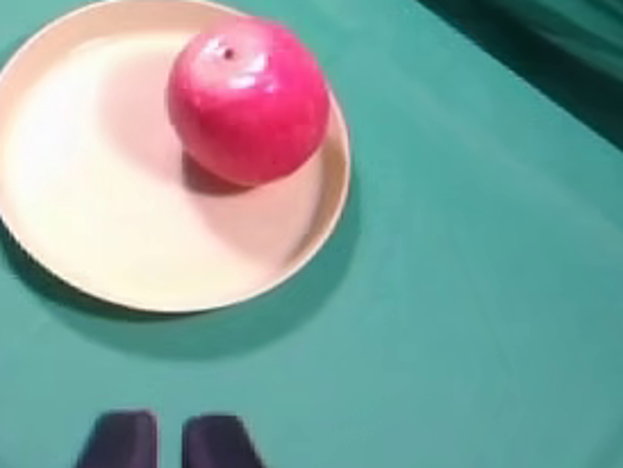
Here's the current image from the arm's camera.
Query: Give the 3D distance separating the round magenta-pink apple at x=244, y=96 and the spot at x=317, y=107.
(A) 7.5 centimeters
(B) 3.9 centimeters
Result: (B) 3.9 centimeters
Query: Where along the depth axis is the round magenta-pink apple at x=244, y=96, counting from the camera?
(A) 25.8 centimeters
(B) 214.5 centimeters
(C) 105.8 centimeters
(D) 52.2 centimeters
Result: (D) 52.2 centimeters
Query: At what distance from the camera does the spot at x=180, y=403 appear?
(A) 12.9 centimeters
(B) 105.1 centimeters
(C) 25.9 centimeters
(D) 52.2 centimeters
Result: (D) 52.2 centimeters
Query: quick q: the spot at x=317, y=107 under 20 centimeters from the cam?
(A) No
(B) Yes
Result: (A) No
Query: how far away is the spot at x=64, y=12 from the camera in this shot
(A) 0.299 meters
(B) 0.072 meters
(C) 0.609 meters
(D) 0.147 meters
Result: (C) 0.609 meters
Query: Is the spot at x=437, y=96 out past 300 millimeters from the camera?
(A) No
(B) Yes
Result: (B) Yes
